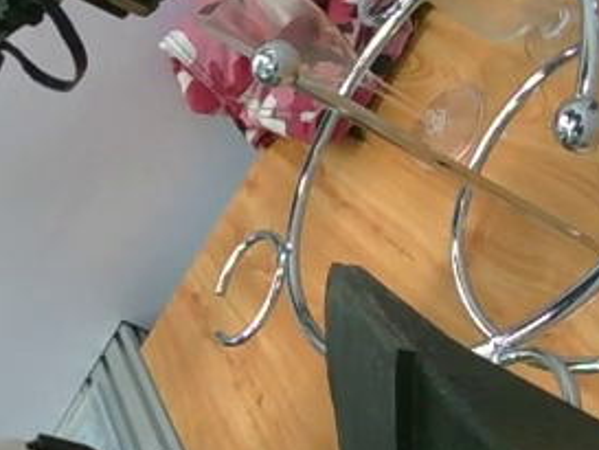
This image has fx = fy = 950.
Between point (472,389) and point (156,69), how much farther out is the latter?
79.6 cm.
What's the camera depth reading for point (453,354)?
10.8 cm.
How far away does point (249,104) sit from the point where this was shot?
87.2 cm.
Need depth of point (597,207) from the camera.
56.2 cm.
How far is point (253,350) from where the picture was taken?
77.8 cm.
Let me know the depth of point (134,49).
87.7 cm.
